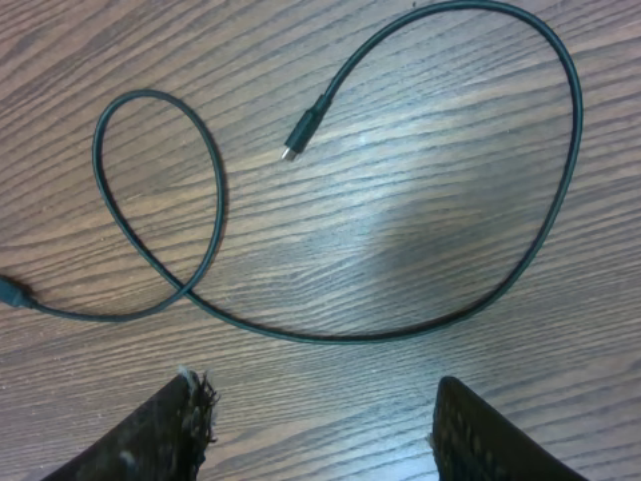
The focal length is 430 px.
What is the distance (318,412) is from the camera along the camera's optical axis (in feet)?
0.880

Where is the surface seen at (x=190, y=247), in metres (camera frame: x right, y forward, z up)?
(-0.081, 0.271, -0.005)

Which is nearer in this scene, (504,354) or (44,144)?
(504,354)

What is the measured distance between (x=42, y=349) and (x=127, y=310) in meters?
0.077

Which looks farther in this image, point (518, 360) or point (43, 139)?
point (43, 139)

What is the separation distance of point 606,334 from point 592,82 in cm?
13.2

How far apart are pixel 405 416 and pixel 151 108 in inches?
9.46

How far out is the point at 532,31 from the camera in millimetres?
216

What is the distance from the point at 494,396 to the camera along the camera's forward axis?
24.4 cm

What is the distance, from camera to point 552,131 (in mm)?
220

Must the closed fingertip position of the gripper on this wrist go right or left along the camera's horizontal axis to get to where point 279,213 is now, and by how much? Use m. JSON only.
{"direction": "left", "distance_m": 0.025}

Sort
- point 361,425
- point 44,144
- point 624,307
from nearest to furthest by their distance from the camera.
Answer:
1. point 624,307
2. point 361,425
3. point 44,144

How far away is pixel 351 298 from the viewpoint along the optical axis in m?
0.254

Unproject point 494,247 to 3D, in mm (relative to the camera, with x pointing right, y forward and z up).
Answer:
(95, 233, -4)

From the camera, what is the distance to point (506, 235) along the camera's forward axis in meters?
0.231

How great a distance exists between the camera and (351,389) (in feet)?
0.859

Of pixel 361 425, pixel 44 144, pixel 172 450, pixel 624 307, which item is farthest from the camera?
pixel 44 144

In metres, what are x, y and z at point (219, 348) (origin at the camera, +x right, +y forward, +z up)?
(-0.064, 0.277, -0.068)

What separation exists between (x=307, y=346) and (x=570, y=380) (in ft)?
0.487

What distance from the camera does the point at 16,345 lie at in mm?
310

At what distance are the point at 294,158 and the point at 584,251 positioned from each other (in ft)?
0.540

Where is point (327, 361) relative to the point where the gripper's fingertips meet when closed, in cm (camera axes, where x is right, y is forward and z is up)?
(0.3, 16.8, -3.9)

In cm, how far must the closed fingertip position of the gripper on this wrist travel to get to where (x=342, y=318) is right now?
16.3

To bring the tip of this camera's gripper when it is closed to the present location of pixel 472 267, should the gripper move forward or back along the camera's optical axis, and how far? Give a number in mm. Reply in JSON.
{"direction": "forward", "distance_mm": 142}

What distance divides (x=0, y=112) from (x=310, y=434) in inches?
11.49

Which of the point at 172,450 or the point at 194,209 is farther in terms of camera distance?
the point at 194,209

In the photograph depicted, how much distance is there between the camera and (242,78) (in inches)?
9.86
